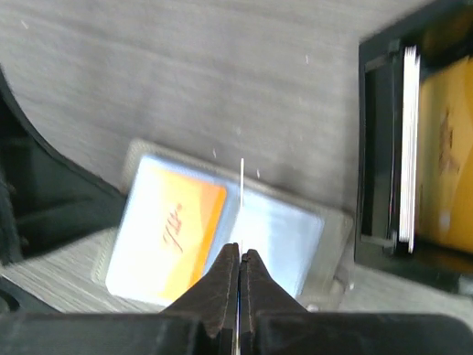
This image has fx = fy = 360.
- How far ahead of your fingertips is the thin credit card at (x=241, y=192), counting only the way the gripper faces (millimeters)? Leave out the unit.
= 76
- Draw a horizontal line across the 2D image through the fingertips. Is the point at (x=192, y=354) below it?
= yes
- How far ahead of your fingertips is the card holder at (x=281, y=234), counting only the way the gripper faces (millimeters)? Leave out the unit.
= 47
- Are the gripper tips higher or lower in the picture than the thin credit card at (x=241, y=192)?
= lower
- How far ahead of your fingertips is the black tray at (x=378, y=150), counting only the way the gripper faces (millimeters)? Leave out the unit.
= 57
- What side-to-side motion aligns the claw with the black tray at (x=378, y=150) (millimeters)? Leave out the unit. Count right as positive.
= 68
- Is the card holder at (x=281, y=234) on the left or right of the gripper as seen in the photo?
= right
